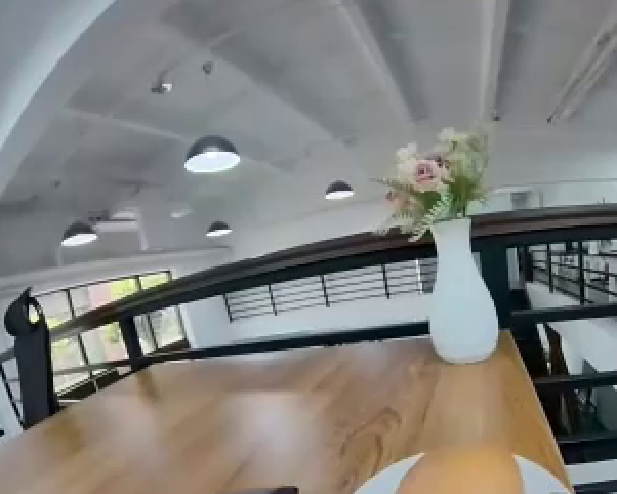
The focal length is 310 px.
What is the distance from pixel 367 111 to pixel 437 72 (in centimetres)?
148.9

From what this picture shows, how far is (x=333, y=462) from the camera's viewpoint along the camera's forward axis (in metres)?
0.248

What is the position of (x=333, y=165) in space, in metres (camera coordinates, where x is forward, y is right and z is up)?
(7.111, 0.489, 1.797)

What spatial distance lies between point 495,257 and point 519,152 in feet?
21.960

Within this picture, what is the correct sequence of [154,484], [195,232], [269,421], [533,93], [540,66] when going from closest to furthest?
[154,484] < [269,421] < [540,66] < [533,93] < [195,232]

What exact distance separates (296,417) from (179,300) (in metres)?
0.716

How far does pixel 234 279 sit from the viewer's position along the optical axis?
2.852 feet

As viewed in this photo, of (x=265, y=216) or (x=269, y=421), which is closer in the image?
(x=269, y=421)

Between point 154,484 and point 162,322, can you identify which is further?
point 162,322

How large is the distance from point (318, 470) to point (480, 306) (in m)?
0.305

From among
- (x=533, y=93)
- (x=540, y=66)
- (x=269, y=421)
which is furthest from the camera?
(x=533, y=93)

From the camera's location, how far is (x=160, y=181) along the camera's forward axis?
6.541 metres

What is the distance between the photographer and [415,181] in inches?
14.93

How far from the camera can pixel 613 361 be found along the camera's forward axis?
60.82 inches

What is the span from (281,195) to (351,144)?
76.34 inches

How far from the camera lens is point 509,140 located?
5.712 meters

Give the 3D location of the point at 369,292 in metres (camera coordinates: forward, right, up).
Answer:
(7.280, 1.418, -1.033)

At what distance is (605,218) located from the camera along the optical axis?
45.9cm

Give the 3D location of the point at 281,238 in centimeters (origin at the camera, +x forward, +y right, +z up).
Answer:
(811.1, -65.4, 20.6)

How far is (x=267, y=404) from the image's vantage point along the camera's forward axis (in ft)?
1.426

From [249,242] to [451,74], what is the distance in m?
5.905

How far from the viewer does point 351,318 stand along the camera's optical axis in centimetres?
721.0

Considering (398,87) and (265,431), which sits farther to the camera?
(398,87)
